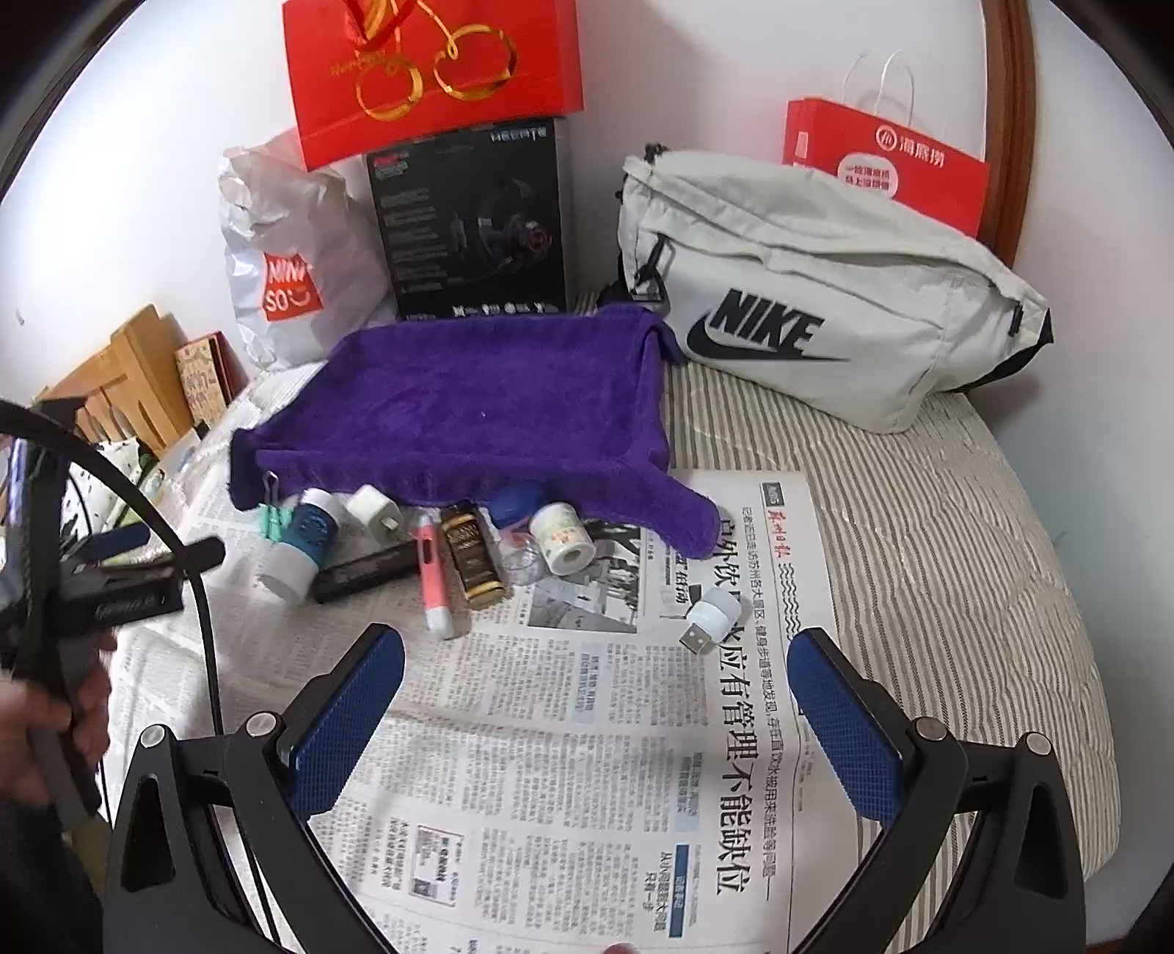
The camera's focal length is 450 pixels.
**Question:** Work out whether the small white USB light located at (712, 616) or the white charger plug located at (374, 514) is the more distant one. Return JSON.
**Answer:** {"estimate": "white charger plug"}

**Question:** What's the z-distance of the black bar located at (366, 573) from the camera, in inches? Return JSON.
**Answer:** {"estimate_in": 9.9}

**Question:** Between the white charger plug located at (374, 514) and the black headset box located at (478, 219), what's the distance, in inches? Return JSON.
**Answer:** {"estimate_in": 12.9}

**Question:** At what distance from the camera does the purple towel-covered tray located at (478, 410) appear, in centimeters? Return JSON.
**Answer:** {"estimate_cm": 36.6}

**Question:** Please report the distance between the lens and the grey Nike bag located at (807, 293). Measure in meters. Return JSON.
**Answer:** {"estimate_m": 0.297}

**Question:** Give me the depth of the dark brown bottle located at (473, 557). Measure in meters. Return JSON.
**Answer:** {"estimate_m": 0.261}

